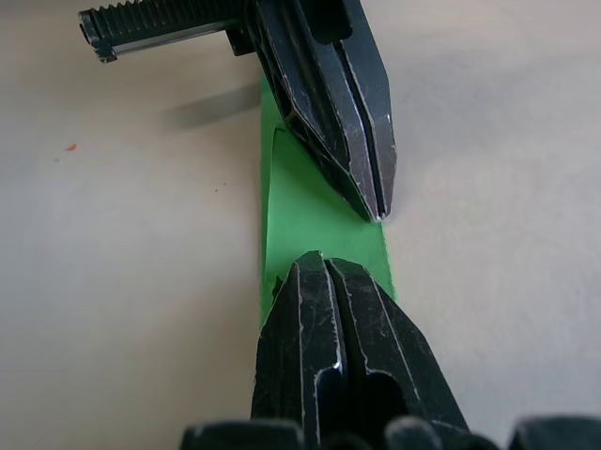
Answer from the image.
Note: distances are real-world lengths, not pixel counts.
Straight-line distance, the spot at pixel (258, 216) to the spot at pixel (539, 233): 0.09 m.
The direct distance between the spot at pixel (463, 84) and the spot at pixel (386, 188) works out to 0.07 m.
The nearer to the camera, of the spot at pixel (539, 233) and the spot at pixel (463, 84), is the spot at pixel (539, 233).
The spot at pixel (258, 216) has a depth from the camera of 0.12 m.
In camera coordinates, the spot at pixel (140, 336) has a depth of 0.10 m.
Relative to the camera, the spot at pixel (111, 352) sits at a depth of 0.10 m.
